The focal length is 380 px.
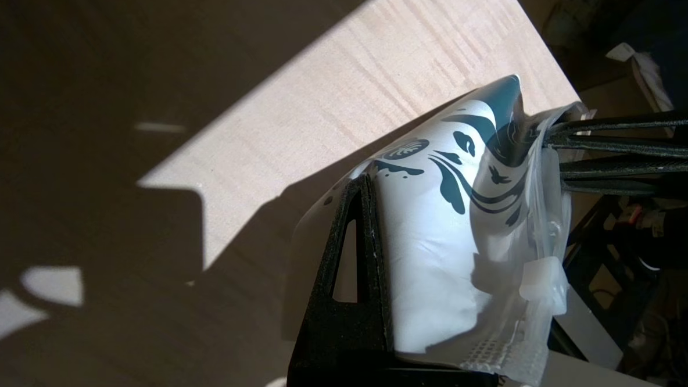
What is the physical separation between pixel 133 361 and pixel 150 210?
0.228ft

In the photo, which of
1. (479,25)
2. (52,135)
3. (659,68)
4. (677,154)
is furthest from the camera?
(659,68)

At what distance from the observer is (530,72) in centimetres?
29.8

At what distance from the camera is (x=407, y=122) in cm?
24.6

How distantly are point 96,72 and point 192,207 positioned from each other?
0.249ft

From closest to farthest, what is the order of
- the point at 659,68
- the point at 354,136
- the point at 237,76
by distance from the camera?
the point at 237,76, the point at 354,136, the point at 659,68

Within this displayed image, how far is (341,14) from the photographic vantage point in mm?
233

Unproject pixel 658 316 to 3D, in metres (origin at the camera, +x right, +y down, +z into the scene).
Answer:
(1.308, 0.512, 1.565)

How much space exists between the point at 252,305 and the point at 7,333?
3.96 inches

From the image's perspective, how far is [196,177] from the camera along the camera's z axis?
189mm

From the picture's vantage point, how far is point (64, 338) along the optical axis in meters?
0.160

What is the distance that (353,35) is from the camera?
0.235 m

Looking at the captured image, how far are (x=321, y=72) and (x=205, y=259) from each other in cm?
12.4

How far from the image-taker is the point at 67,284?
0.162 metres

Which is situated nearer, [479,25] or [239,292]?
[239,292]

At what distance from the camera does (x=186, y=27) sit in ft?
0.636

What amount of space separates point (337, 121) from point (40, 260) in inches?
6.29

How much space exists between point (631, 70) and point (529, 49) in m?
1.125

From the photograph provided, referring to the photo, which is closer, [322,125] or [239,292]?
[239,292]

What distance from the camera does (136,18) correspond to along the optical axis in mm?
184

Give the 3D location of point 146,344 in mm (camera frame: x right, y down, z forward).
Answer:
(-92, 70, 173)

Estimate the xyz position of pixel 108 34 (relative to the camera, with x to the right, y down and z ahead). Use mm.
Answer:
(-112, -75, 178)

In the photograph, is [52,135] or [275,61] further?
[275,61]
